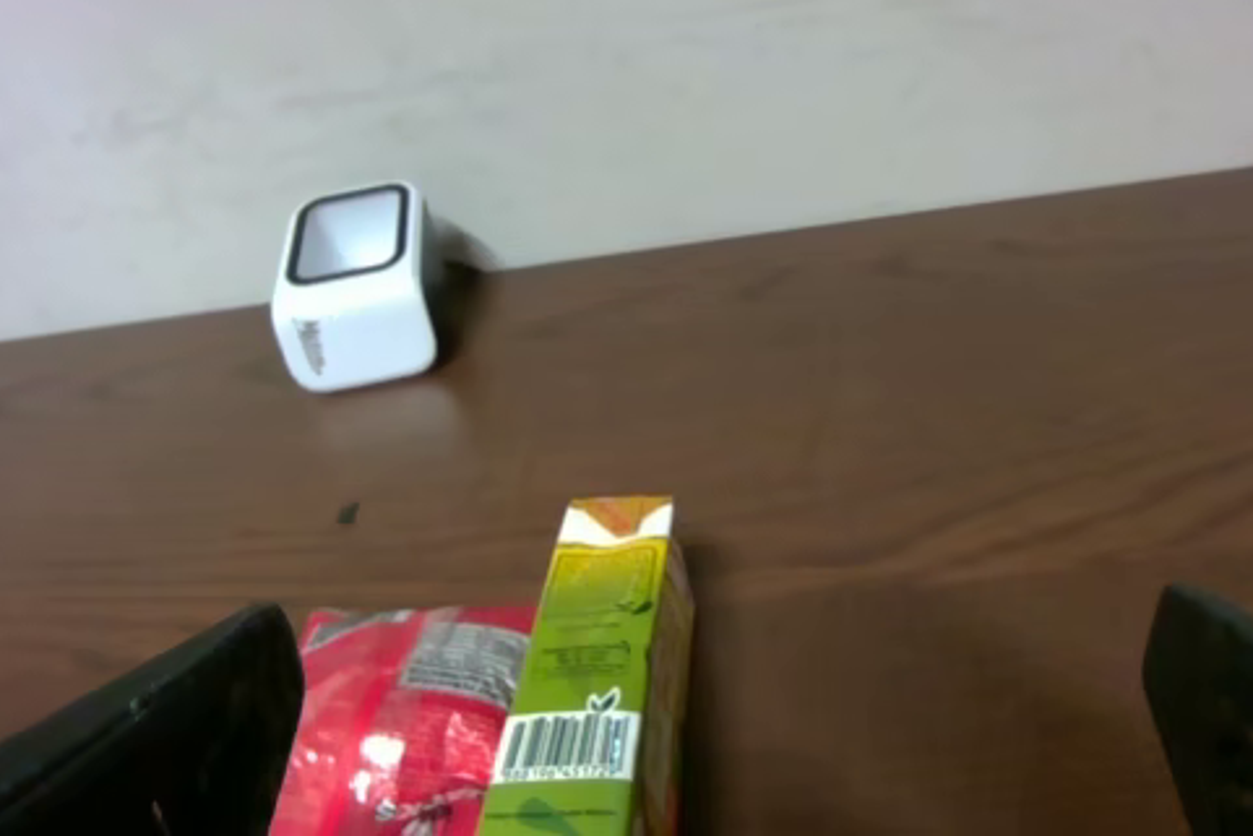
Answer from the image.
For the barcode near [566, 746], the width is 0.6 inches.
The longest measurement of the barcode near [566, 746] is around 1.4 inches.
The barcode near [566, 746] appears at a camera distance of 8.5 inches.
